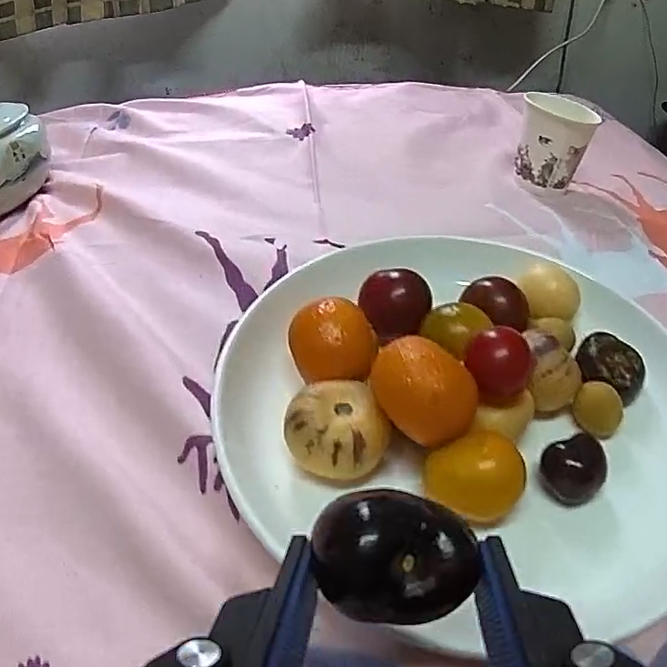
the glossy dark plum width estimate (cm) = 3.4
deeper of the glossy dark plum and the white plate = white plate
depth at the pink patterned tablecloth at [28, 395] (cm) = 26.3
